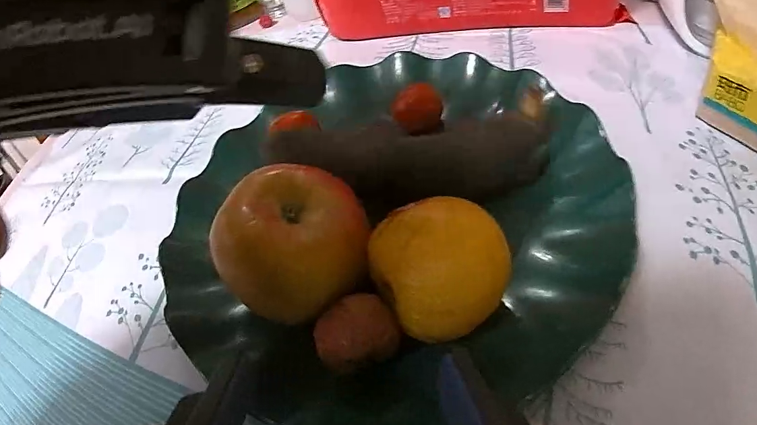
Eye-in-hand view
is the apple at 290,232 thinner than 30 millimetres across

No

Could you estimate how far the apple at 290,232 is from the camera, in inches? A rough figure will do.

6 inches

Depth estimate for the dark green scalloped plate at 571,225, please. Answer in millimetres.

168 millimetres

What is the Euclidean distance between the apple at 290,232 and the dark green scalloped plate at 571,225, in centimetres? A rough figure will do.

12 centimetres

